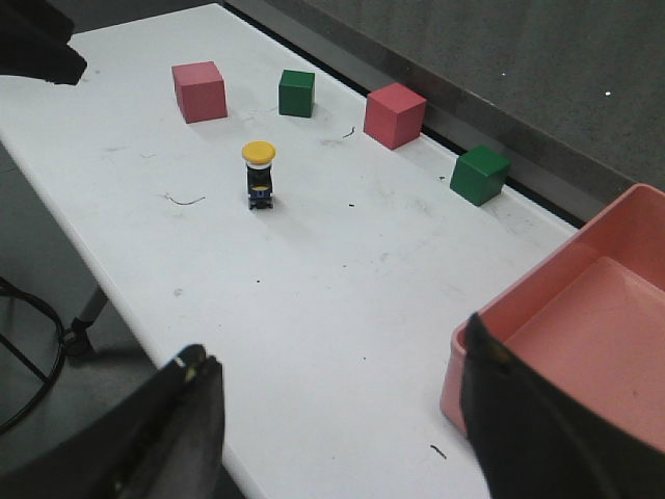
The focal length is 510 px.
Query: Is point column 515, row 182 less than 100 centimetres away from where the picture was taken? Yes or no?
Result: yes
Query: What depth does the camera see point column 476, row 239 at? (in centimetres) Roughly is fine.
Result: 60 centimetres
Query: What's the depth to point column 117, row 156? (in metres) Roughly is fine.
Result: 0.67 metres
